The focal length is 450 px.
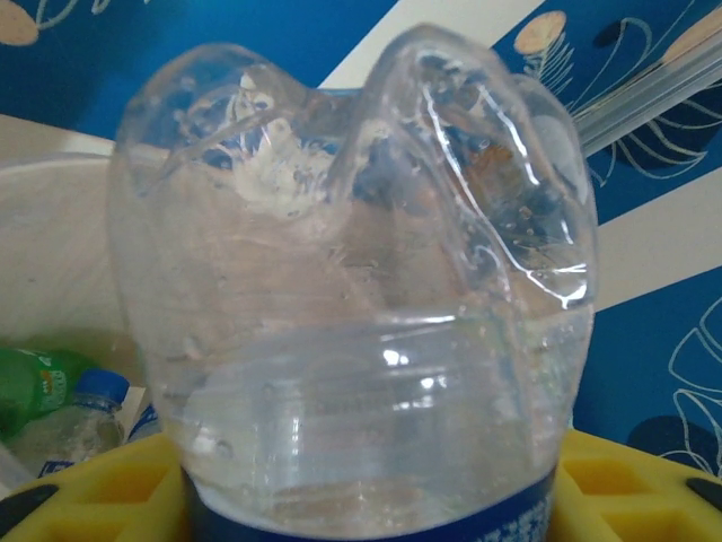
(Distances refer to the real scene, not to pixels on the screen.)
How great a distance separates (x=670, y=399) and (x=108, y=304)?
0.645 meters

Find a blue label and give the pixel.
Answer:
(378, 531)

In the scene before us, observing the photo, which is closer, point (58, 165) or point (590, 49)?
point (58, 165)

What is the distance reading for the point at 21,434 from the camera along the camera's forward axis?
267 millimetres

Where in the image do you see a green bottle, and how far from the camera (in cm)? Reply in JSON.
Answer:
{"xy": [34, 383], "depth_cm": 29.2}

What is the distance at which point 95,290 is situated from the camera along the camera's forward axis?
0.293 m

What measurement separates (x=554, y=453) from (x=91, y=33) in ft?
1.251

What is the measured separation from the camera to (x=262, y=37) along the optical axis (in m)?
0.354

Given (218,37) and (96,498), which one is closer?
(96,498)

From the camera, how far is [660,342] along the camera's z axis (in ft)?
1.886

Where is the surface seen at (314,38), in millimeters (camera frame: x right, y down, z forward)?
(-40, -194, 370)

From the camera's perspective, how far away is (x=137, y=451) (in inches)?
2.91

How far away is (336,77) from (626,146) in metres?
0.435

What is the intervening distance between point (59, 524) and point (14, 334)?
30.2 centimetres

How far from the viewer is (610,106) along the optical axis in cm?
59.2

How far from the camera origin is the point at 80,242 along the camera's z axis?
244 mm

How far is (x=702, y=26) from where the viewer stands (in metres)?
0.505

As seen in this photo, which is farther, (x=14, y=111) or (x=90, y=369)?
(x=14, y=111)

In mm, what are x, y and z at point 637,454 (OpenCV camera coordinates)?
(45, 30, 71)
